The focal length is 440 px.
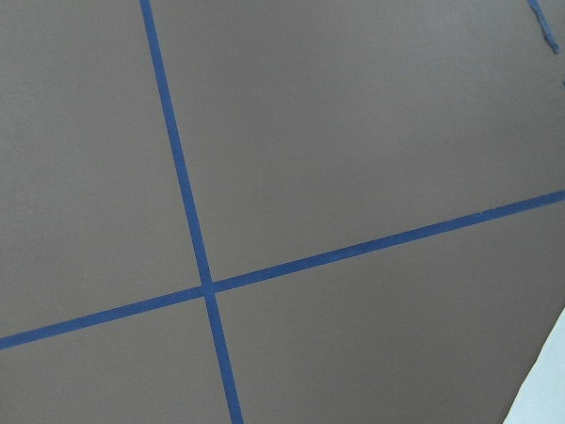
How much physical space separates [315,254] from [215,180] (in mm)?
121

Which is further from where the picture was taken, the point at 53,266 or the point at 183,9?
the point at 183,9

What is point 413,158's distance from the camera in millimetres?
429

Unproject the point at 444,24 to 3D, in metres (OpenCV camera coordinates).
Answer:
(0.171, -0.197, 0.460)

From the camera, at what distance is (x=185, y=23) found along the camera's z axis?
462 mm

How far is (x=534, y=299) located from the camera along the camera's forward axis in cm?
40.0

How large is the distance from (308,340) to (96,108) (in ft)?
1.008

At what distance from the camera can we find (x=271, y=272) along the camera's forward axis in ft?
1.338

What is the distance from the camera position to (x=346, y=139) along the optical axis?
43.4 cm

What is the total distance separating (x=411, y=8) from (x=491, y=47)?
0.303 ft

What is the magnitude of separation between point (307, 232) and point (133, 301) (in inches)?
6.80

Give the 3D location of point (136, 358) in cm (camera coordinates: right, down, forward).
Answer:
(-13.1, 13.1, 39.3)

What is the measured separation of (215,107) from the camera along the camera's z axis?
0.442m

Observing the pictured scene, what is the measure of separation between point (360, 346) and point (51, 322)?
0.281 meters

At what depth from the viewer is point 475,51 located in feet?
1.486

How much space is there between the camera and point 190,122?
439mm

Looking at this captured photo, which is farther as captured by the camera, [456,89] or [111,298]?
[456,89]

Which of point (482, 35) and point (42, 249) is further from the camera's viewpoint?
point (482, 35)

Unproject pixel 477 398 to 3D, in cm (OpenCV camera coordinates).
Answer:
(17.3, 16.5, 38.3)

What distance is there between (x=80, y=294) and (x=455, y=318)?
344mm

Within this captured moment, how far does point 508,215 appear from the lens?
0.417m
